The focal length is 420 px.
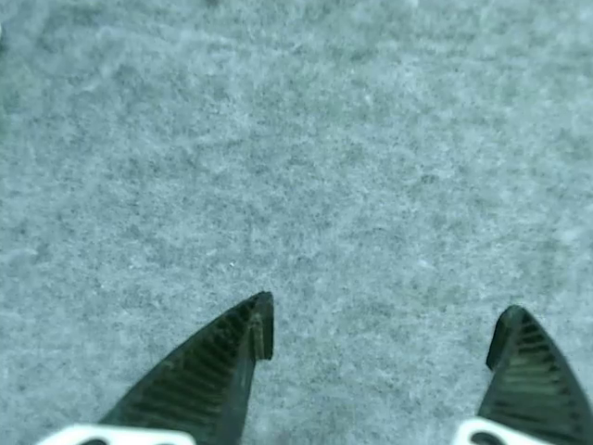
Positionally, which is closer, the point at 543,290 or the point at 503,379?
the point at 503,379

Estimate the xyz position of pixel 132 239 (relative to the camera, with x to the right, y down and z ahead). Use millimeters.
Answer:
(-60, 6, 145)

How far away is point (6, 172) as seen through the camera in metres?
0.144

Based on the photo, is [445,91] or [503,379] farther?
[445,91]

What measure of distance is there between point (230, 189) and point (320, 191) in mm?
31

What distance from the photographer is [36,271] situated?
0.479 feet

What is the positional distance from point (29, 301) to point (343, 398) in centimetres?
11.5

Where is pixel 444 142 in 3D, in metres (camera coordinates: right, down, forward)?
(0.046, -0.027, 0.140)

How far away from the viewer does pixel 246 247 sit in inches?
5.69

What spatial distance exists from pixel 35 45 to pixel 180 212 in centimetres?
7.3

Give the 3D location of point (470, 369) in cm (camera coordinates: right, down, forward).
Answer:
(5.7, 5.1, 14.6)

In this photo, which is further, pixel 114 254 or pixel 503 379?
pixel 114 254

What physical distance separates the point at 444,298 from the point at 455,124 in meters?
0.059

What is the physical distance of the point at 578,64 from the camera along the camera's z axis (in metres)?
0.138

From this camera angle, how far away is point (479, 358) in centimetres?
14.6

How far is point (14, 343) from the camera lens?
5.85 inches

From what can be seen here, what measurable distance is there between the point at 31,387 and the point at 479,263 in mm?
165

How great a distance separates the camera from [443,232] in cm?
14.3

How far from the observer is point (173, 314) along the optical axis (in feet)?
0.481

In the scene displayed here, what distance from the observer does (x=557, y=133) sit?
0.139 m

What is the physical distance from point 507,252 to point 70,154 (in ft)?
0.499
